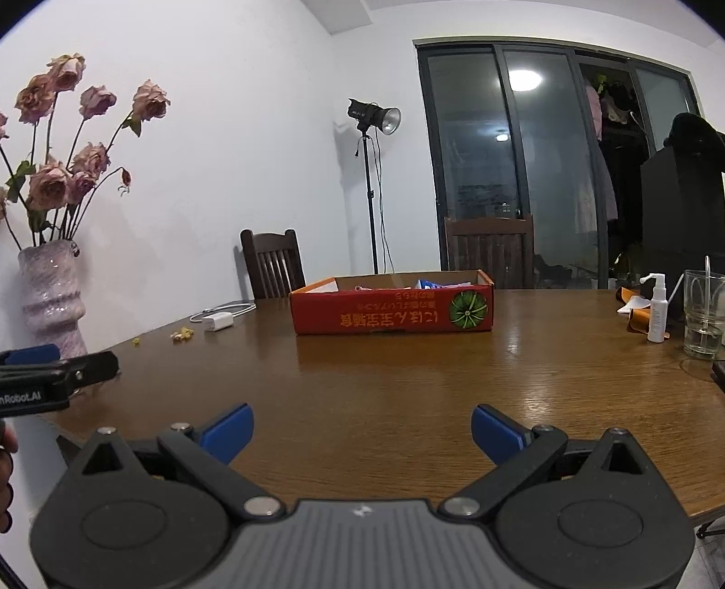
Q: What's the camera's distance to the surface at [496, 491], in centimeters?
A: It's 5.6 cm away.
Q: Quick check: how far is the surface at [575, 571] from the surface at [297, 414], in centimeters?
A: Straight line: 28.5 cm.
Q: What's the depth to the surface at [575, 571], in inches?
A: About 1.2 in.
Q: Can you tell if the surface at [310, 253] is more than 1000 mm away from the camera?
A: Yes
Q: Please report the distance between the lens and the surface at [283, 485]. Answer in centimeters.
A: Approximately 19.2 cm.
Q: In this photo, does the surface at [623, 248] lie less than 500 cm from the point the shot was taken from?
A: Yes
